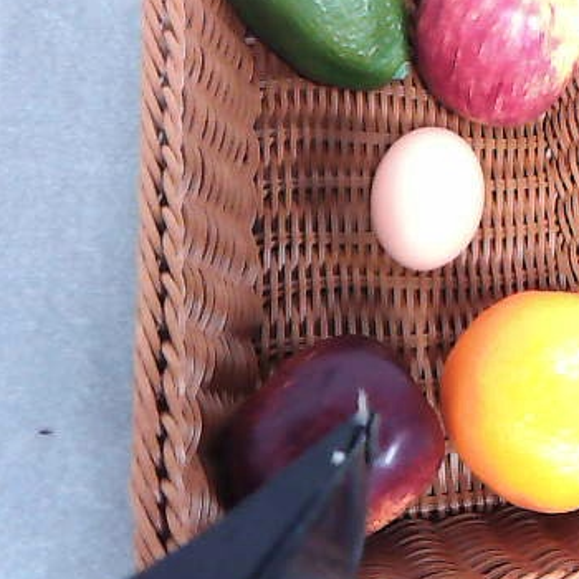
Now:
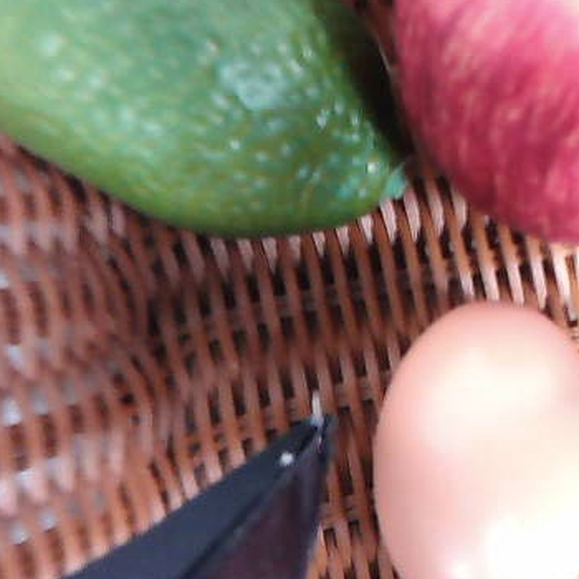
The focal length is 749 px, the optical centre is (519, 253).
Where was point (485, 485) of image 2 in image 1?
[429, 183]
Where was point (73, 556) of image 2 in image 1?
[212, 186]
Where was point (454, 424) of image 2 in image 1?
[418, 158]
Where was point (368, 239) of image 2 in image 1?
[368, 116]
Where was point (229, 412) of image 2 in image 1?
[280, 175]
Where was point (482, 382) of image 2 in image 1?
[432, 146]
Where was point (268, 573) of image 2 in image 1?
on the gripper
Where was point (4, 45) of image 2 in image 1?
out of view
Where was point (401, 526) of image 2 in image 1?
[383, 201]
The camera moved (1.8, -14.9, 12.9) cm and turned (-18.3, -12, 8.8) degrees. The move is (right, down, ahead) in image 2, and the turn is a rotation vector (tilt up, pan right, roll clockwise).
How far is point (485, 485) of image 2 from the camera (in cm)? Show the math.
Same point in image 1: (429, 183)
Lens distortion: small
With the camera's turn undone = (429, 183) rotated by (18.3, 12, -8.8) degrees = (556, -70)
Disparity in y = -70 − 485 = -555 px
Pixels from centre = -70 − 253 = -323 px
Depth = (focal length × move down − pixels from centre × move ahead) ÷ disparity = (749 × (-14.9) − (-323) × 12.9) ÷ (-555) = (-11160.1 − (-4166.7)) ÷ (-555) = -6993.4 ÷ (-555) = 12.6 cm
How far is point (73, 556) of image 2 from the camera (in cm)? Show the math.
Same point in image 1: (212, 186)
Lens distortion: small
With the camera's turn undone = (212, 186) rotated by (18.3, 12, -8.8) degrees = (343, -20)
Disparity in y = -20 − 556 = -576 px
Pixels from centre = -20 − 253 = -273 px
Depth = (focal length × move down − pixels from centre × move ahead) ÷ disparity = (749 × (-14.9) − (-273) × 12.9) ÷ (-576) = (-11160.1 − (-3521.7)) ÷ (-576) = -7638.4 ÷ (-576) = 13.3 cm
